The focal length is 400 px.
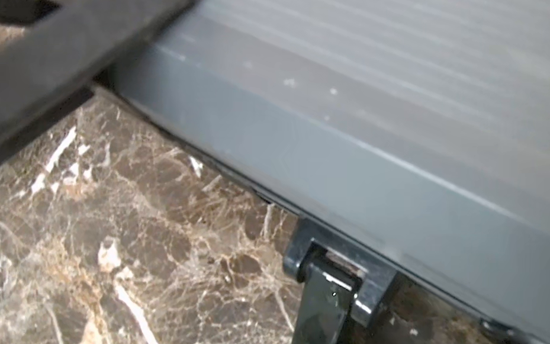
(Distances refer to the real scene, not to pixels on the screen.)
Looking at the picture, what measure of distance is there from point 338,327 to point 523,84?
8.8 cm

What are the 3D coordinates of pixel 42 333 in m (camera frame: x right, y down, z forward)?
(-0.105, 0.072, 0.221)

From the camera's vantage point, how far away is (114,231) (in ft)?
0.74

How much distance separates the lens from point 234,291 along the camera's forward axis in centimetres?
18.3

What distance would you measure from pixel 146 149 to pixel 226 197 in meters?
0.06

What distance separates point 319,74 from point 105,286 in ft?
0.57

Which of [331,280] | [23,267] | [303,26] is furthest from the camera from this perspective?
[23,267]

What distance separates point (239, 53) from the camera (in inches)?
3.50

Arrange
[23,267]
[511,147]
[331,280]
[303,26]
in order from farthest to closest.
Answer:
[23,267] > [331,280] > [303,26] > [511,147]

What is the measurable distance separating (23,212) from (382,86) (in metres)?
0.24

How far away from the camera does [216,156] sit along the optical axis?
0.10 meters

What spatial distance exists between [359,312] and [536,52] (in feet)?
0.26

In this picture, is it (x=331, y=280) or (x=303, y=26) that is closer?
(x=303, y=26)

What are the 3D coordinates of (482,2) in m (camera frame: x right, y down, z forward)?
(0.040, -0.031, 0.071)

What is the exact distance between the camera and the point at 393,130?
2.72 inches

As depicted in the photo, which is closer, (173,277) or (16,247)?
(173,277)

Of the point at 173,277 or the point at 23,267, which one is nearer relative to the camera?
the point at 173,277

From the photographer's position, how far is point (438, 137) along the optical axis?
0.214 ft

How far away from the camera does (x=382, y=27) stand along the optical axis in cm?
7.9

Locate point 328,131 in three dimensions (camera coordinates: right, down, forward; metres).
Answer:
(0.010, -0.007, 0.075)

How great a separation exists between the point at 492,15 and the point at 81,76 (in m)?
0.08

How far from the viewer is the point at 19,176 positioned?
26.8cm

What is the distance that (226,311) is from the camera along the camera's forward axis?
0.18 metres
